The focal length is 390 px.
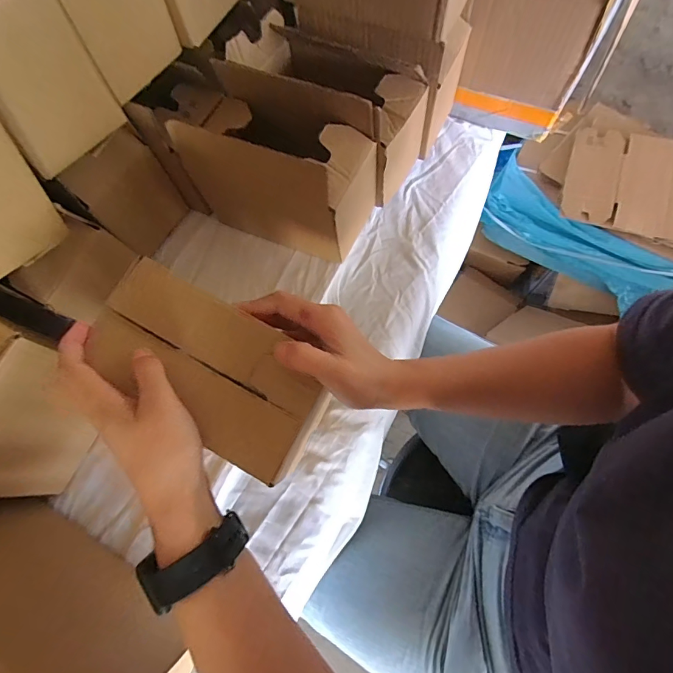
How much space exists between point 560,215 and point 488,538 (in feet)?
2.05

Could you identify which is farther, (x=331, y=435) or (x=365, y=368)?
(x=331, y=435)

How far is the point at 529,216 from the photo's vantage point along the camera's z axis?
825mm

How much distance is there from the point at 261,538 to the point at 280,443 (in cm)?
18.7

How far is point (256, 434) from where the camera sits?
27.7 cm

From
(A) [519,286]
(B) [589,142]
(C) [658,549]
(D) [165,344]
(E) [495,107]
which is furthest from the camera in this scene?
(A) [519,286]

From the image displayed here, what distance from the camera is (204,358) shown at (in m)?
0.30

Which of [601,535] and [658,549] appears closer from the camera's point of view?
[658,549]

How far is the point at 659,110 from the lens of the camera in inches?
55.45

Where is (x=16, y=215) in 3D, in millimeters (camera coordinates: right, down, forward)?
(-252, -95, 311)

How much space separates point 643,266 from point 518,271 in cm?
29.9

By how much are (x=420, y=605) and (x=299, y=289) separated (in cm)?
38.7

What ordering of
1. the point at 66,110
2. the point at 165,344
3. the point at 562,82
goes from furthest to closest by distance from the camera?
the point at 562,82 → the point at 66,110 → the point at 165,344

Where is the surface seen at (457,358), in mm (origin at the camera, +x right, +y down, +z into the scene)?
(103, 19, 336)

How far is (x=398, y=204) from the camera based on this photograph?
1.726 ft

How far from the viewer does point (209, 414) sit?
0.28 metres

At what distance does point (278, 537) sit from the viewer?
0.41m

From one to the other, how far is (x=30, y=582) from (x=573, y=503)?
0.41m

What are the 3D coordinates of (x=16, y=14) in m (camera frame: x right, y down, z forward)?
(-0.221, -0.223, 0.272)

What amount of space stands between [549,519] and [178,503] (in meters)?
0.34

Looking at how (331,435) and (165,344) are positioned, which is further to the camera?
(331,435)

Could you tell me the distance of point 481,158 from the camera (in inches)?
22.63

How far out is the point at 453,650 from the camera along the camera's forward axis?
40.2 cm
